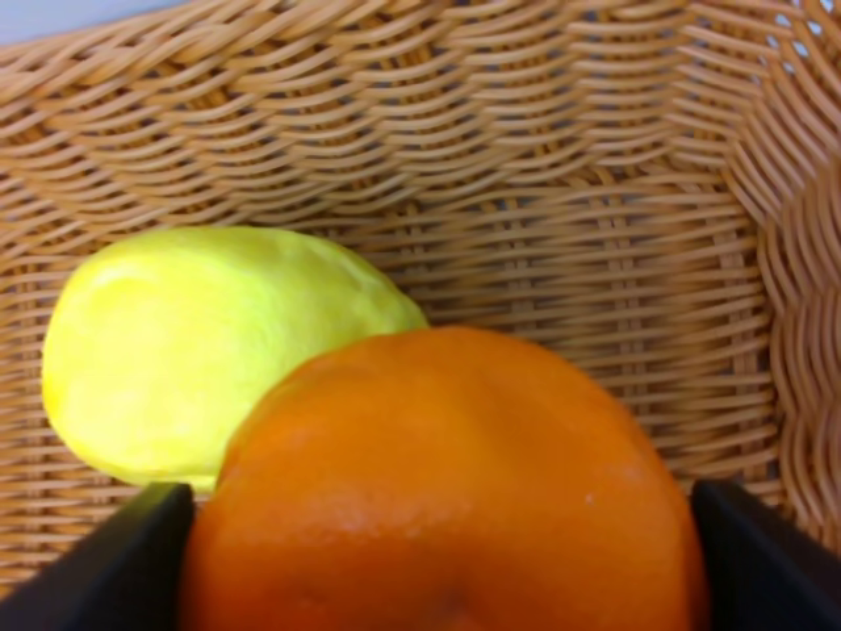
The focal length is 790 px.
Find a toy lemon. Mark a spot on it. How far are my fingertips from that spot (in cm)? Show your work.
Where the fingertips would meet: pixel (450, 523), depth ≈ 12.0 cm
Toy lemon: pixel (196, 350), depth ≈ 15.8 cm
Ahead = object depth - fingertip depth = 15.8 - 12.0 = 3.8 cm
Right of the fingertips ≈ -4.9 cm
Down from the fingertips ≈ -2.5 cm
Total distance = √(ahead² + right² + down²) = √(3.8² + (-4.9)² + (-2.5)²) = 6.7 cm
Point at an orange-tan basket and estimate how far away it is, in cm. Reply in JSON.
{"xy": [590, 158], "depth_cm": 19.1}
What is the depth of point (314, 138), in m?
0.188
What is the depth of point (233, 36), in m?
0.164
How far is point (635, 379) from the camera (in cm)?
18.8
